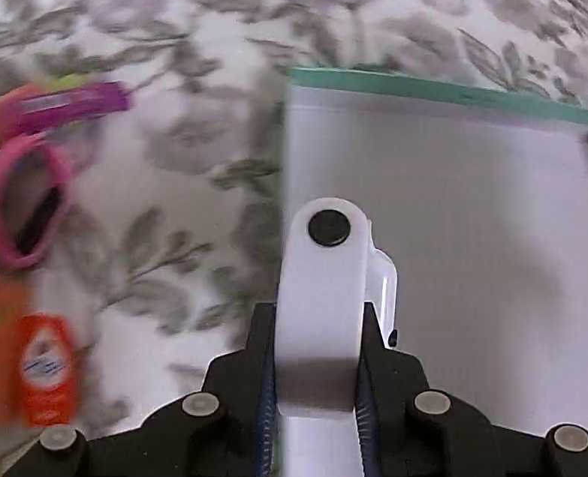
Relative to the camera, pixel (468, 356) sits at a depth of 22 cm.
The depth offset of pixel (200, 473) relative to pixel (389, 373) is -2 cm.
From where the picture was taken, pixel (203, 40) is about 27 cm away.
